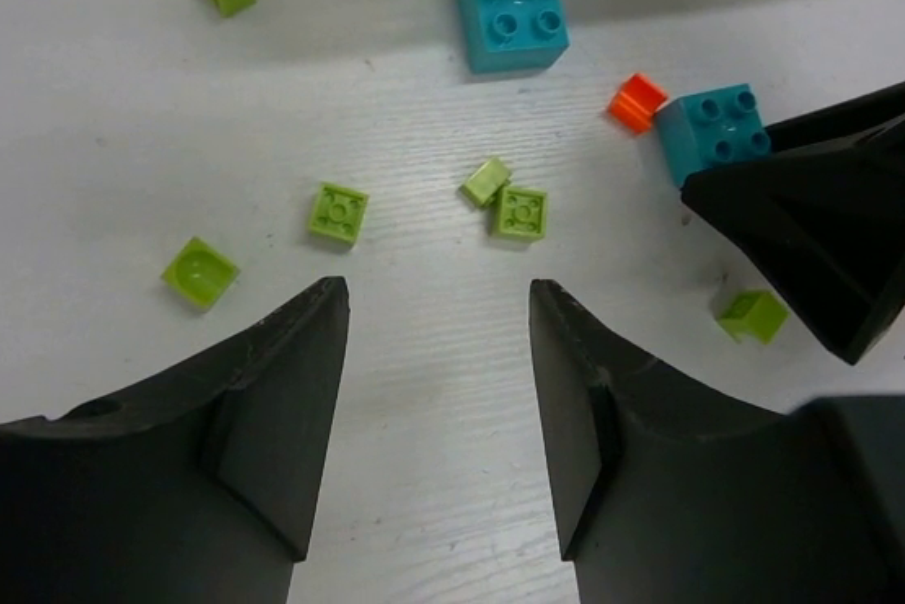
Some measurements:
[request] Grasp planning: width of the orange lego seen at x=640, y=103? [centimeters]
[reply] Close to 1.7 cm.
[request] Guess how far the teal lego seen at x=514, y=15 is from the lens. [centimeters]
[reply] Around 21.5 cm.
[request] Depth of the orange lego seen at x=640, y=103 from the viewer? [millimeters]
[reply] It's roughly 242 mm from the lens.
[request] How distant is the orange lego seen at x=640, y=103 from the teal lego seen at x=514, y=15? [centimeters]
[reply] Somewhere around 6.1 cm.
